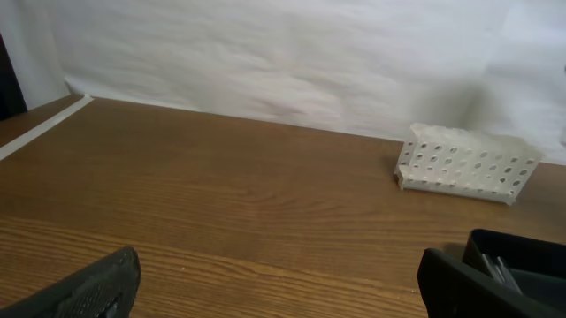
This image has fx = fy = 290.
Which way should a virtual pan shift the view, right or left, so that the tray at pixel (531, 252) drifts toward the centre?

right

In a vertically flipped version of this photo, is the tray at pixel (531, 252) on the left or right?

right

